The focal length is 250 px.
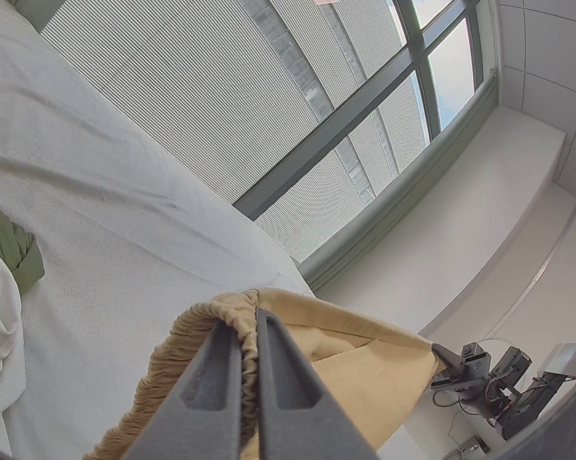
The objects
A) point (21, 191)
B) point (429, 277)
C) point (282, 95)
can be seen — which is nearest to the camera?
point (21, 191)

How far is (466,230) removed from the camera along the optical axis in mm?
1844

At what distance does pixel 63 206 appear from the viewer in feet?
0.876

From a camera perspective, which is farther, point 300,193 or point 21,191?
point 300,193

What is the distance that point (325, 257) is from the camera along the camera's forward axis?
1925mm

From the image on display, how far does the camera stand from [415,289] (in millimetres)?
1868

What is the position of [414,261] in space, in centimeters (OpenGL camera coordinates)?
(99.8, -27.1, -193.6)

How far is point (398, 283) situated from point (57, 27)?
2515mm

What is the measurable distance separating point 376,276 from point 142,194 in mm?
1886

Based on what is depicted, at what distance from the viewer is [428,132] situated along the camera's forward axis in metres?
1.975

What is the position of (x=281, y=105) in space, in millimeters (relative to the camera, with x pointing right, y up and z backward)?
(-19, 667, -1243)

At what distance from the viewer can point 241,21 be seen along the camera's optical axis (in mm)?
865

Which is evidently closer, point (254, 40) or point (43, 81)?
point (43, 81)

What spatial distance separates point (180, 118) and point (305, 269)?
1.383m

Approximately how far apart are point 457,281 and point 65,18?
2.719 m

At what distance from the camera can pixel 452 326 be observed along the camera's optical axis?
6.942ft

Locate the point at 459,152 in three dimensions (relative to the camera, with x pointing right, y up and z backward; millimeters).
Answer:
(1571, 627, -2007)

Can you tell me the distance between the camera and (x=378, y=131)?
1.611 m

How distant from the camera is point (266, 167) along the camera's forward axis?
4.791 feet

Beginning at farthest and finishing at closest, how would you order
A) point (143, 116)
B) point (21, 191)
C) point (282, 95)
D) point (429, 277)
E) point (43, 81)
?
point (429, 277) → point (282, 95) → point (143, 116) → point (43, 81) → point (21, 191)

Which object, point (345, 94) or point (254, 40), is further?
point (345, 94)

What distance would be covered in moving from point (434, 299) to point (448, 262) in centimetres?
29.9

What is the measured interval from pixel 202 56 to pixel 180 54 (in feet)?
0.328
